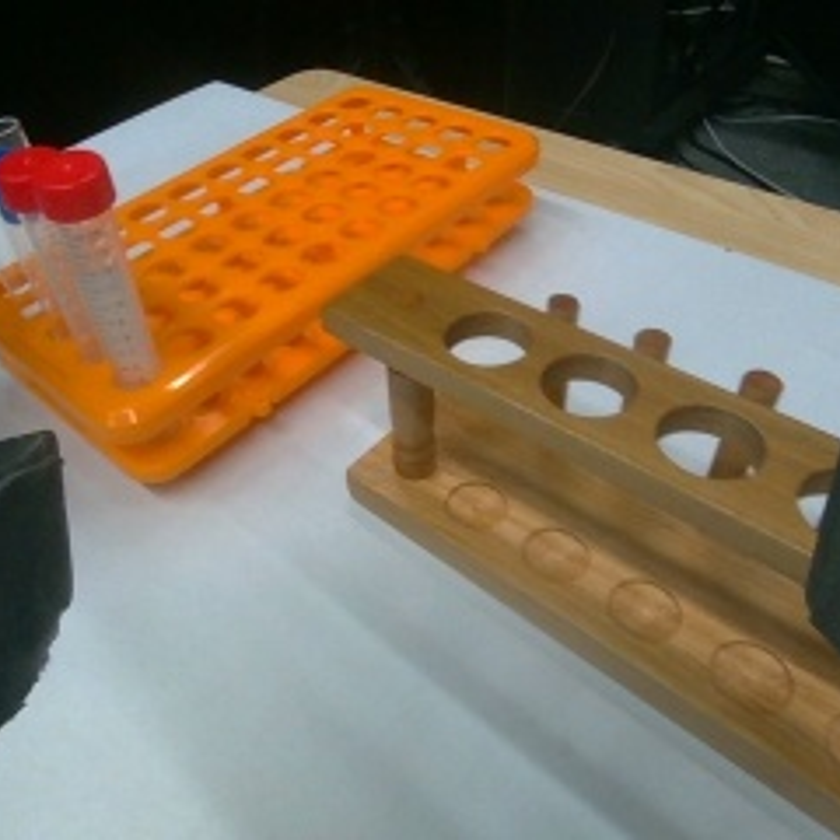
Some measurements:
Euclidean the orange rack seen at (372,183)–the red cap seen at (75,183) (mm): 166
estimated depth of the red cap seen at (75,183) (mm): 200
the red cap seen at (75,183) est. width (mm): 18
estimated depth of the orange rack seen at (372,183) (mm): 339
